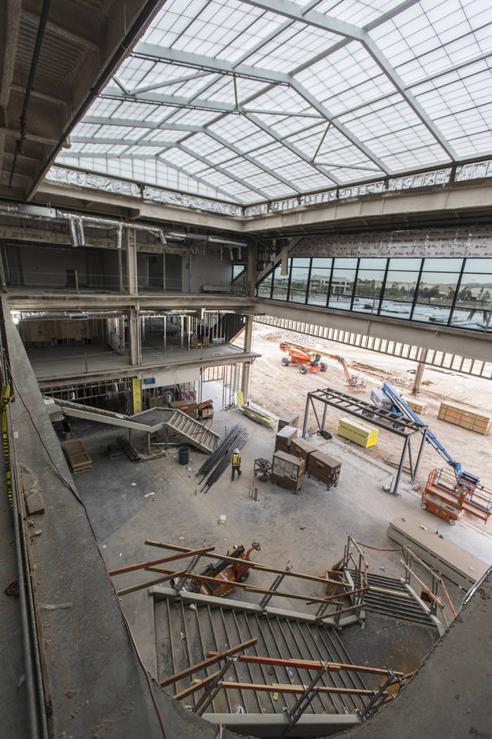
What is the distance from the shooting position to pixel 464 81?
6918 millimetres

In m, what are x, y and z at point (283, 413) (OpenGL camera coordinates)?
(2.33, -2.72, -20.42)

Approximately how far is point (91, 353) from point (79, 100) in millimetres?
13750

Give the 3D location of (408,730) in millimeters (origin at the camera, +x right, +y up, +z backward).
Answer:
(648, -1444, -1320)

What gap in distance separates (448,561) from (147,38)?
1412cm

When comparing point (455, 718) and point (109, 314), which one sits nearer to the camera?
point (455, 718)

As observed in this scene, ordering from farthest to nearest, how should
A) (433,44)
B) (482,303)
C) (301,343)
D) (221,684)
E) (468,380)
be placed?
(301,343), (468,380), (482,303), (433,44), (221,684)

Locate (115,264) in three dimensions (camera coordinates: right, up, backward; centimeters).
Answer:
(-773, 619, -1956)

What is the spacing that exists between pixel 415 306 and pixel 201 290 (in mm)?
12352

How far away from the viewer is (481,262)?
10438 millimetres

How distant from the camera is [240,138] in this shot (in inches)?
434

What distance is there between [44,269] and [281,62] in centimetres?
1609

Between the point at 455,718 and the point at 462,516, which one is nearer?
the point at 455,718

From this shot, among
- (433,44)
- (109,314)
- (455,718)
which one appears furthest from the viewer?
(109,314)

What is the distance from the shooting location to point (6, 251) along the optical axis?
16438 millimetres

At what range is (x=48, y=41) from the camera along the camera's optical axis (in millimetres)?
3977

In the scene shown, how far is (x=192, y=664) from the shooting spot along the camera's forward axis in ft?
16.9

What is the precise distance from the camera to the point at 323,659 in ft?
20.2

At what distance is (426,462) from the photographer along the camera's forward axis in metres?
16.0

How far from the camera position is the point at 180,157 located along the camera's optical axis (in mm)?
12836

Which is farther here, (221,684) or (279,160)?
(279,160)

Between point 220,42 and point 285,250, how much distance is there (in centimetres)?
1092

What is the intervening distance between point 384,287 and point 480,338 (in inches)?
160
